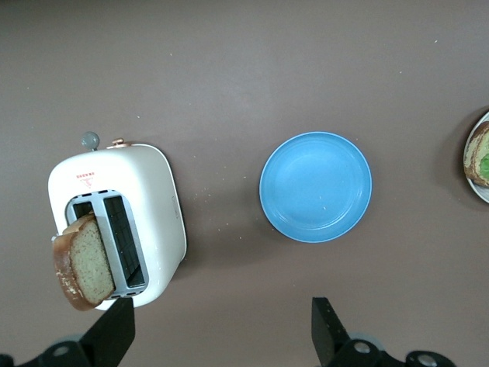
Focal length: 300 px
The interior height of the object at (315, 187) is 1.5 centimetres.
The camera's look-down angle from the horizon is 81°.
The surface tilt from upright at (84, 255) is 2°.
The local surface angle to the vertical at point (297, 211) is 88°.
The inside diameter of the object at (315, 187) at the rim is 18.7 centimetres.
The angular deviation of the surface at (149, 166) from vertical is 1°.
